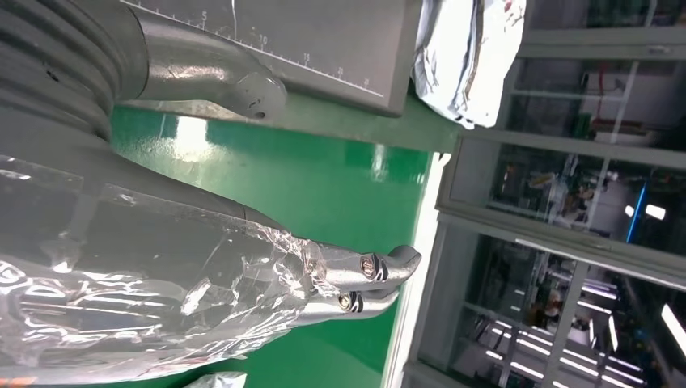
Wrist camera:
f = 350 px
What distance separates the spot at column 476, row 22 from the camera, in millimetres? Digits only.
507

